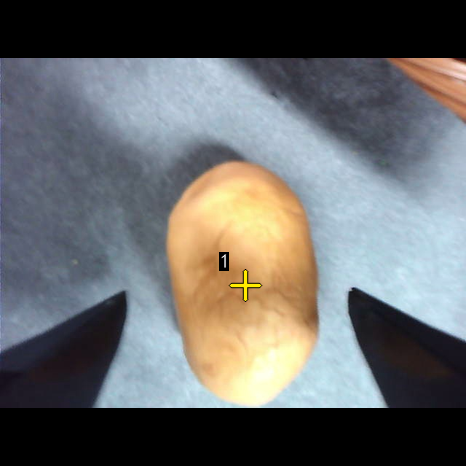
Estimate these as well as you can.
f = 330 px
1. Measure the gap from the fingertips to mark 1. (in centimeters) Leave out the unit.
2.9
